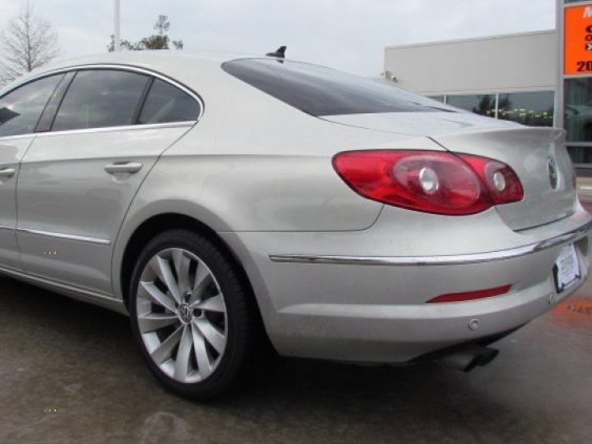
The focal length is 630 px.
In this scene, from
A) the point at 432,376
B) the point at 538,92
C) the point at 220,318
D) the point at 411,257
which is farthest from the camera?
the point at 538,92

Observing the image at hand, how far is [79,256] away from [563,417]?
7.44 ft

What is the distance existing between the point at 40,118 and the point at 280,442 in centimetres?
231

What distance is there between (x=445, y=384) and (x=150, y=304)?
4.53 feet

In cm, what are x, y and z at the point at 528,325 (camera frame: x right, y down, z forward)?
(134, 60, 375)

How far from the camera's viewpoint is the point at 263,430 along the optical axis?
7.99 ft

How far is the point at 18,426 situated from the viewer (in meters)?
2.38

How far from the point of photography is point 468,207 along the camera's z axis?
86.9 inches

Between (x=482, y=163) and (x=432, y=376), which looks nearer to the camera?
(x=482, y=163)

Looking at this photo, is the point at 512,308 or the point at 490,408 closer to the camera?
the point at 512,308

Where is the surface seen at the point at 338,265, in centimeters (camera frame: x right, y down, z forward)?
(15, 15, 222)

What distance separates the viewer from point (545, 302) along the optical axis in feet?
7.93

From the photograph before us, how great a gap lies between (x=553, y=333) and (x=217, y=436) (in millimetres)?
2161

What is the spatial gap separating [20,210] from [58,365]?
3.10 feet

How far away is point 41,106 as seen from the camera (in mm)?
3555

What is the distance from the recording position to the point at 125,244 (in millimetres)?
2810

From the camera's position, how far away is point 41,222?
3267mm

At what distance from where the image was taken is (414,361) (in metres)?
2.30

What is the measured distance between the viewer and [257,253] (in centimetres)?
235

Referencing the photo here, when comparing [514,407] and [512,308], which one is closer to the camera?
[512,308]

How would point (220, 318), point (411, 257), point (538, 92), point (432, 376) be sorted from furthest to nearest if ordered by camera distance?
point (538, 92) > point (432, 376) > point (220, 318) > point (411, 257)

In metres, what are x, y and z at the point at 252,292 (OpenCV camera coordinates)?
(-0.17, 0.27, 2.45)

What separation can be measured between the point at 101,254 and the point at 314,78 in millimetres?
1347
